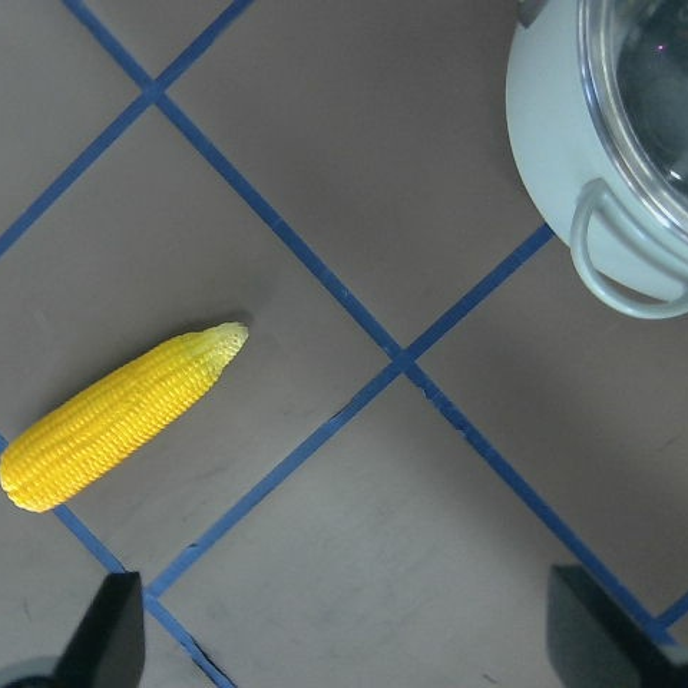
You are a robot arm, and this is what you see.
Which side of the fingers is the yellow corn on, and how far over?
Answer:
5.4 in left
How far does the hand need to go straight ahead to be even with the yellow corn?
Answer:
around 9.9 in
